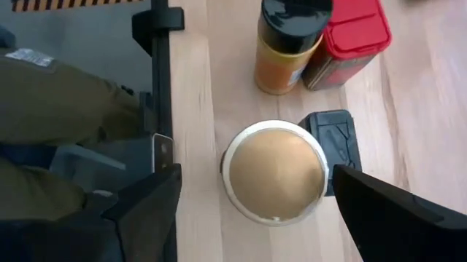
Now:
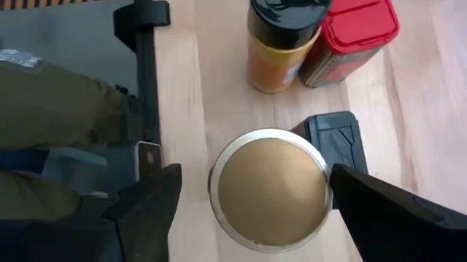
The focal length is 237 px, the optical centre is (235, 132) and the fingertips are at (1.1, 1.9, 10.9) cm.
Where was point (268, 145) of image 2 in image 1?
[274, 134]
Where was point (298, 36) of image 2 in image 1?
[302, 42]
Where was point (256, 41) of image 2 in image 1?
[264, 46]
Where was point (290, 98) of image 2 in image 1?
[293, 100]
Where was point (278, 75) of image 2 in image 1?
[283, 77]
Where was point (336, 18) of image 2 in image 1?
[336, 28]
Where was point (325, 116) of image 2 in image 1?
[325, 113]
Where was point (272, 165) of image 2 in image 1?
[276, 152]
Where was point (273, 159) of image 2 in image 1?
[277, 147]
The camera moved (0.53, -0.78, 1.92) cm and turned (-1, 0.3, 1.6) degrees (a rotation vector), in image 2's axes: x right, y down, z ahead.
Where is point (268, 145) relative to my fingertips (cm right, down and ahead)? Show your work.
Match in image 1: (274, 134)
Lens distortion: small
With the camera's turn undone = (274, 134) rotated by (1, -0.3, -1.6) degrees = (273, 129)
Shift in y = 129 - 145 = -16 px
Pixels from centre = 129 - 132 = -3 px
Depth = (focal length · move down - pixels from centre · move ahead) / shift = (237 · (-0.78) - (-3) · 1.92) / (-16) = (-184.86 - (-5.76)) / (-16) = -179.1 / (-16) = 11.2 cm
Right of the camera = (x - centre x) · depth / focal length = (268 - 235) · 11.2 / 237 = 1.6 cm
Down from the camera = (y - centre y) · depth / focal length = (145 - 132) · 11.2 / 237 = 0.6 cm
Offset = (right, down, depth) - fingertips = (1.6, 0.6, 11.2) - (1.1, 1.9, 10.9) = (0.5, -1.3, 0.3) cm
Would the fingertips close on that exact spot? maybe
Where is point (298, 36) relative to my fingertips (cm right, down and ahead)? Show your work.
Match in image 1: (302, 42)
Lens distortion: small
With the camera's turn undone = (302, 42) rotated by (1, -0.3, -1.6) degrees = (299, 36)
Shift in x = 299 - 298 = 1 px, too small to triangulate
Depth by eye ≈ 12.9 cm
Right of the camera = (x - centre x) · depth / focal length = (298 - 235) · 12.9 / 237 = 3.4 cm
Down from the camera = (y - centre y) · depth / focal length = (36 - 132) · 12.9 / 237 = -5.2 cm
Offset = (right, down, depth) - fingertips = (3.4, -5.2, 12.9) - (1.1, 1.9, 10.9) = (2.3, -7.1, 2.0) cm
Would the fingertips close on that exact spot? no
